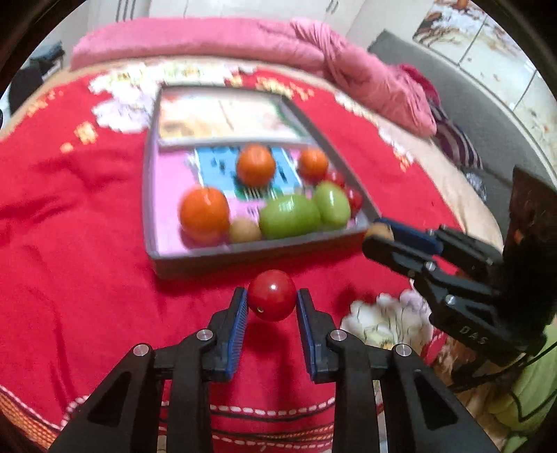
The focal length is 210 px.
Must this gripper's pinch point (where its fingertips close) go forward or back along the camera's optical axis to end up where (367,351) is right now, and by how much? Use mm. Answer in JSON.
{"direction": "back", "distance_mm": 61}

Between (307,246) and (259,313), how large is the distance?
81 millimetres

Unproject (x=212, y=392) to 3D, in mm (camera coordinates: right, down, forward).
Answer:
(-42, 105, 115)

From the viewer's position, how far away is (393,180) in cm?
33.8

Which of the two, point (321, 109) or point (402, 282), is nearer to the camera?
point (402, 282)

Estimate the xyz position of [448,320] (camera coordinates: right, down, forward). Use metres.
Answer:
(0.094, 0.044, 0.080)

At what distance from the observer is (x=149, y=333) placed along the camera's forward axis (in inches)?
4.65

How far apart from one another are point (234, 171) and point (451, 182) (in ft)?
2.428

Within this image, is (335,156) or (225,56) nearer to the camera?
(335,156)

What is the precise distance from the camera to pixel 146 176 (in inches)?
5.89

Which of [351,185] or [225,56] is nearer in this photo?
[351,185]

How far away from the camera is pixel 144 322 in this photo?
0.120 metres

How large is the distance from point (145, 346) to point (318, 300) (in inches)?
5.79

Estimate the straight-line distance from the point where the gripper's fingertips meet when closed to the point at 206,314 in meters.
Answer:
0.054

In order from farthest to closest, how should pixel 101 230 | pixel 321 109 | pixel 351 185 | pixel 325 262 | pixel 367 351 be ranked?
pixel 321 109 → pixel 351 185 → pixel 325 262 → pixel 101 230 → pixel 367 351

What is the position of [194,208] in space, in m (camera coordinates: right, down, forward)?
(-0.056, -0.021, 0.142)

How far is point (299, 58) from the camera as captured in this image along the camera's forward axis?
57.2 centimetres

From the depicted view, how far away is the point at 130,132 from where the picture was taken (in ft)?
0.653

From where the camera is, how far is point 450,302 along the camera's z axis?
3.23 inches

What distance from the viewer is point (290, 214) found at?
0.162 metres

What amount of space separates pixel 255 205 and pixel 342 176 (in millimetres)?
115

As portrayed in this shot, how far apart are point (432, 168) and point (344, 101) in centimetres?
34.2

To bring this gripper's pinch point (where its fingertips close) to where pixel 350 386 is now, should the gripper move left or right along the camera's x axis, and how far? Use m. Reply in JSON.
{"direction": "right", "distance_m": 0.024}

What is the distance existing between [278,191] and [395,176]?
264mm

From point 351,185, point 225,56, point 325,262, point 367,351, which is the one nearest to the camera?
point 367,351

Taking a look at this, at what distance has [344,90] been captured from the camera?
0.609 metres

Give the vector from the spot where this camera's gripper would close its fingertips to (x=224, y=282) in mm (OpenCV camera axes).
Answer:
(-38, -1, 29)
